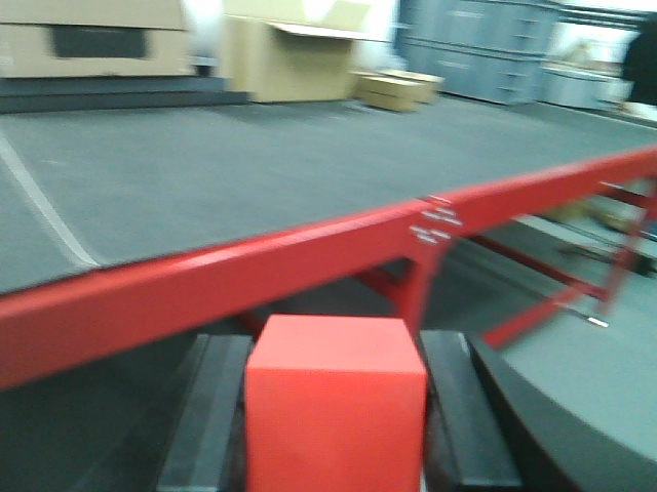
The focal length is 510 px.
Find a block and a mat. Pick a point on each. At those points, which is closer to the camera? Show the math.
Block: at (337, 405), depth ≈ 9.5 cm
Mat: at (257, 163), depth ≈ 107.4 cm
Compare the depths: 9.5 < 107.4
Answer: block
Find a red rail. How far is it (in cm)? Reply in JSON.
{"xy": [205, 282], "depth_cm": 68.9}
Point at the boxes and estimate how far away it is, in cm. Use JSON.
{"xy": [297, 62], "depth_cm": 163.9}
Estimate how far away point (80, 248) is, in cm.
67.0
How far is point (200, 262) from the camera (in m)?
0.677
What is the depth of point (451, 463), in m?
0.077
